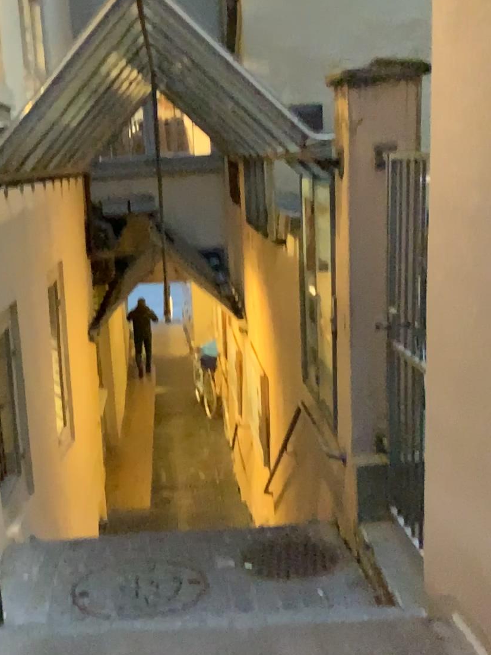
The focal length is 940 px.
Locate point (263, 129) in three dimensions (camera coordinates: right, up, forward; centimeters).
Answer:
(8, 99, 484)

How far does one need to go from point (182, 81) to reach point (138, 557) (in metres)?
2.39

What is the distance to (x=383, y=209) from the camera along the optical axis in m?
4.36

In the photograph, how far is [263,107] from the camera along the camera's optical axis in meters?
4.82

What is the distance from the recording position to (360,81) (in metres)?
4.33

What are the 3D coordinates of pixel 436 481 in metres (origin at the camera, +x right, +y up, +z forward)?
(0.61, -0.50, 3.05)

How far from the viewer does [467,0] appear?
103 inches

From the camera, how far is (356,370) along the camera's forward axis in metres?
4.67

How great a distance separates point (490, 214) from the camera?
8.33ft

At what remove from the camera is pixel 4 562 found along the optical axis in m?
4.57

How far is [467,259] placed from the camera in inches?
107

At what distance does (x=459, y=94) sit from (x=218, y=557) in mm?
2797

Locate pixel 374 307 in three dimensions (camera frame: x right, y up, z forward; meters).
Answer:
(0.60, 0.09, 4.47)

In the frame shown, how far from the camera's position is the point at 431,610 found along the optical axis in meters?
3.19
